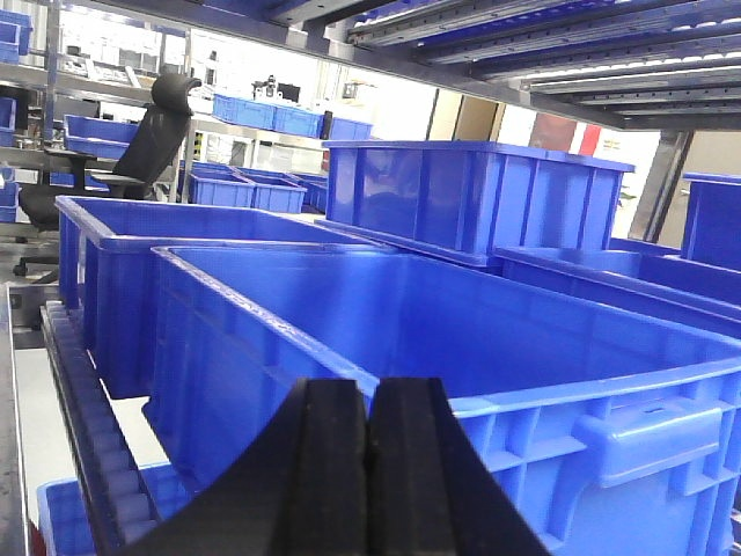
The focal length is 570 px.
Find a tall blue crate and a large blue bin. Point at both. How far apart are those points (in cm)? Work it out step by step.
Tall blue crate: pixel (448, 199), depth ≈ 86.7 cm
Large blue bin: pixel (598, 410), depth ≈ 27.5 cm
Gap in the image plane ≈ 15.7 cm
Depth gap = 86.7 - 27.5 = 59.2 cm
Distance = √(gap in the image plane² + depth gap²) = √(15.7² + 59.2²) = 61.2 cm
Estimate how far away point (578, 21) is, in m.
0.848
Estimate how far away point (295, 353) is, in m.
0.304
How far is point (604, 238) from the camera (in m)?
0.978
